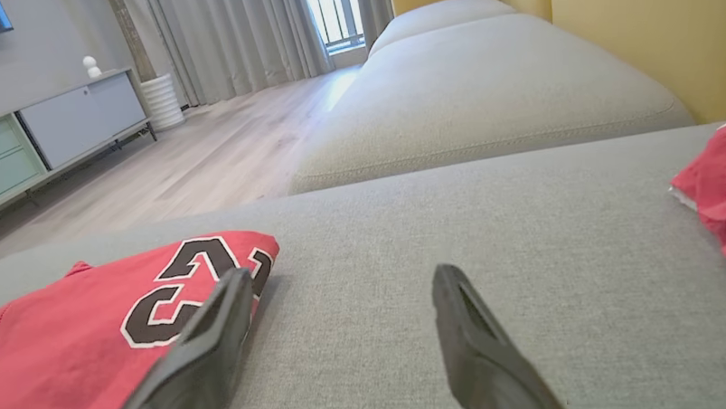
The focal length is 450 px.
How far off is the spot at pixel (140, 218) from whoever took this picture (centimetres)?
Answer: Around 168.0 centimetres.
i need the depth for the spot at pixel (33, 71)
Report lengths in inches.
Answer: The spot at pixel (33, 71) sits about 99.1 inches away.
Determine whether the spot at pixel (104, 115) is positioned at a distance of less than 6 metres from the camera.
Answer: yep
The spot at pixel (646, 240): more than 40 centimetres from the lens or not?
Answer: nope
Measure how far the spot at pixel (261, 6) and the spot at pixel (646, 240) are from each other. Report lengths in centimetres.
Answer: Estimated: 383.6 centimetres.
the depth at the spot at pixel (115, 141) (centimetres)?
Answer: Estimated at 289.6 centimetres.
